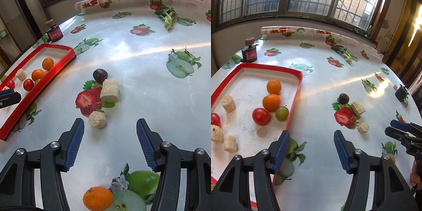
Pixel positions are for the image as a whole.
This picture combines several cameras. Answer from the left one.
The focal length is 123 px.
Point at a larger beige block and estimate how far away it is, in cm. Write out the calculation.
Pixel: (110, 90)
Edges: (108, 102), (112, 78)
Span in the image = sqrt((112 - 108)^2 + (102 - 78)^2) = 24 px
True span ≈ 3.9 cm
Depth = focal length * true span / span in the image = 123 * 3.9 / 24 = 20.0 cm
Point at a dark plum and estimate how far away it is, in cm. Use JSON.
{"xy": [100, 76], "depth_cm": 21.9}
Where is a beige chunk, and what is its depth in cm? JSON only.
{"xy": [97, 119], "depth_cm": 16.7}
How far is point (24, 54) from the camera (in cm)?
41.0
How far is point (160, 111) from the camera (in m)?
0.172
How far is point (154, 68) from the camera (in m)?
0.226
